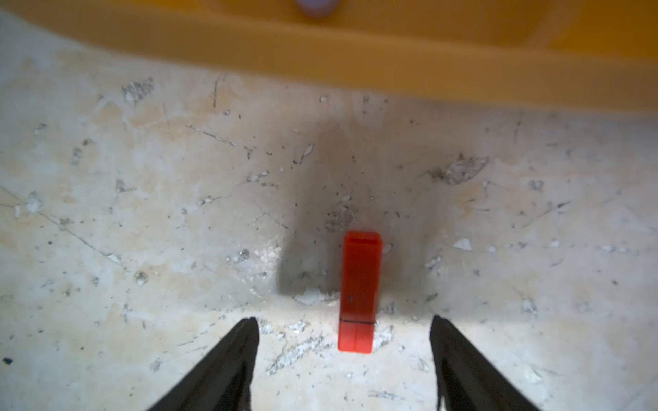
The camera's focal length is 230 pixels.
How far forward until the jaws are level with the red usb flash drive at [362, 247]?

17 mm

Report fingertip-to-shallow yellow plastic storage box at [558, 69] range.

129 mm

Is the gripper to the left of the red usb flash drive in the image?

yep

To center the gripper's aim on the red usb flash drive, which vertical direction in the camera picture?

up

